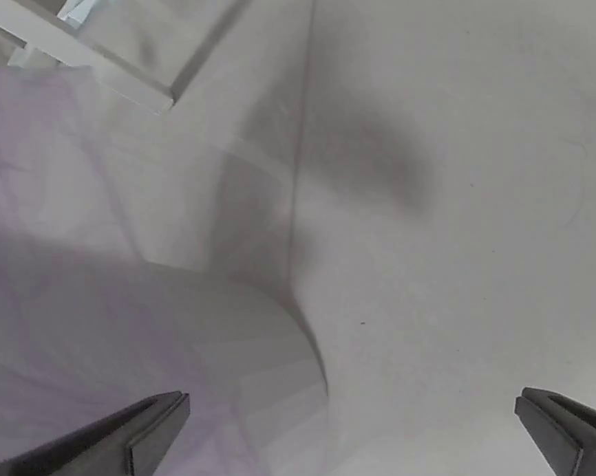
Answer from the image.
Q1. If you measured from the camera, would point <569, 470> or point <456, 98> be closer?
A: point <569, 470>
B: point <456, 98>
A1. A

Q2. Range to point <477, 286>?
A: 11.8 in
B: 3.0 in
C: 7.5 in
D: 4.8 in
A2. C

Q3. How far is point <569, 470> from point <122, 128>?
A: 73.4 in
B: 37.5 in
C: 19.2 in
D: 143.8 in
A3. C

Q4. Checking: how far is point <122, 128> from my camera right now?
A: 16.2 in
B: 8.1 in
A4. A

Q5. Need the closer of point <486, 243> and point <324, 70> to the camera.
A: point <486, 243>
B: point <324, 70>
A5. A

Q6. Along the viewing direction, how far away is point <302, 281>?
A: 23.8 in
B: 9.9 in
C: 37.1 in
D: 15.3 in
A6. B

